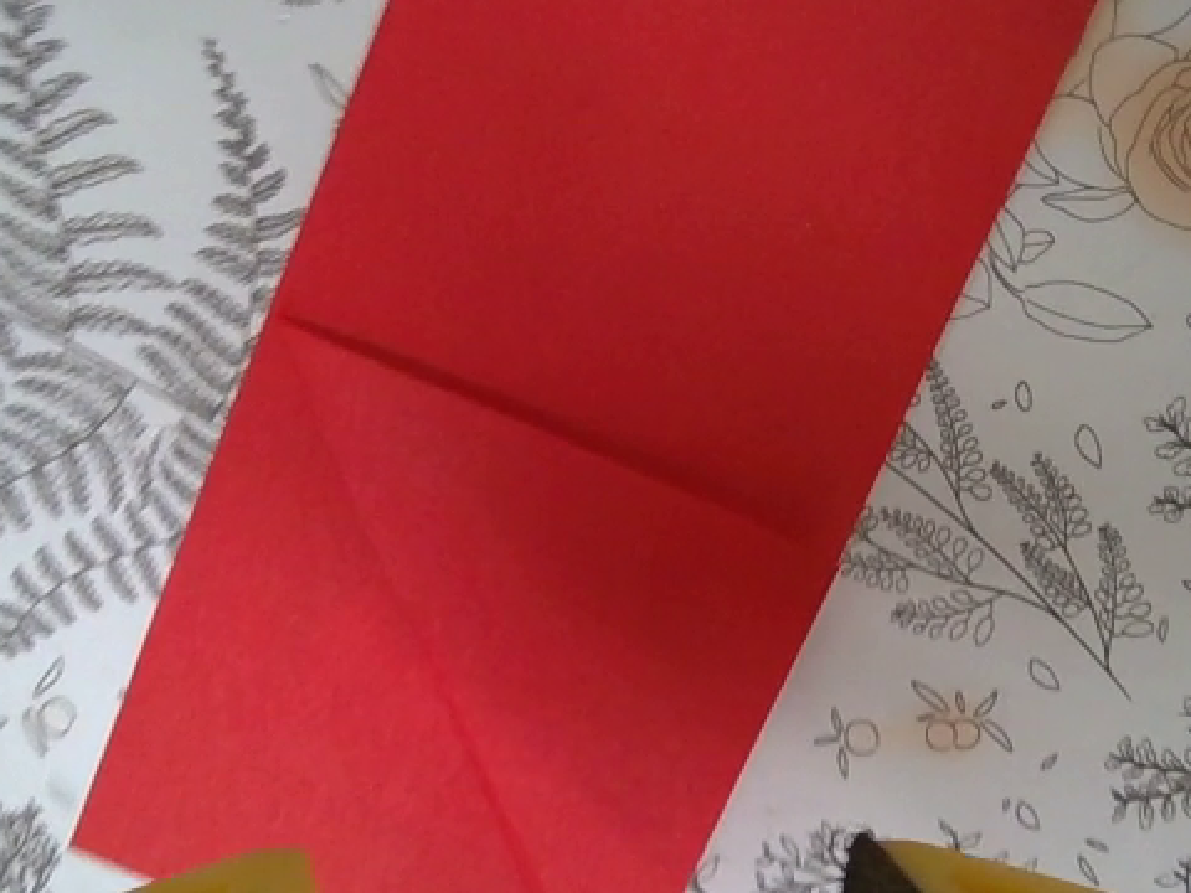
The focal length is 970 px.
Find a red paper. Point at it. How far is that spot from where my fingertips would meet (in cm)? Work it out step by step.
Where the fingertips would meet: at (587, 889), depth ≈ 9.3 cm
Red paper: at (663, 184), depth ≈ 14.6 cm
Ahead = object depth − fingertip depth = 14.6 − 9.3 = 5.3 cm
Right of the fingertips ≈ 1.2 cm
Down from the fingertips ≈ -8.6 cm
Distance = √(ahead² + right² + down²) = √(5.3² + 1.2² + (-8.6)²) = 10.2 cm
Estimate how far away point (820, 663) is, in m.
0.154
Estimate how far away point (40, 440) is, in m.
0.150
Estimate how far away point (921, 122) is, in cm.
14.5
